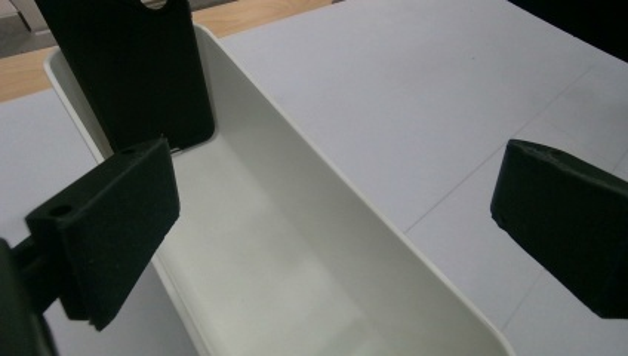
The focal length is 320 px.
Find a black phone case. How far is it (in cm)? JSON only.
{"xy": [128, 43], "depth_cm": 20.2}
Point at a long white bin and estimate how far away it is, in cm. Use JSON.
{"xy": [296, 278], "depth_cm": 22.1}
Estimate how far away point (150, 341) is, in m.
0.188
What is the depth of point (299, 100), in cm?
33.3
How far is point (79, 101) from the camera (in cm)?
20.0
